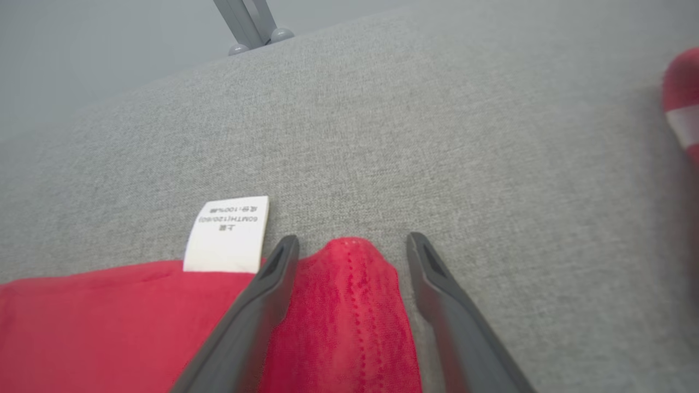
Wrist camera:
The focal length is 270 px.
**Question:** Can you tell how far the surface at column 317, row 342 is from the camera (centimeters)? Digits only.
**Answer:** 8.5

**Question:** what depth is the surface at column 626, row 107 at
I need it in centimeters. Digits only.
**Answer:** 9.7

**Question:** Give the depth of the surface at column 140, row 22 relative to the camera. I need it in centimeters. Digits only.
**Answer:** 36.9

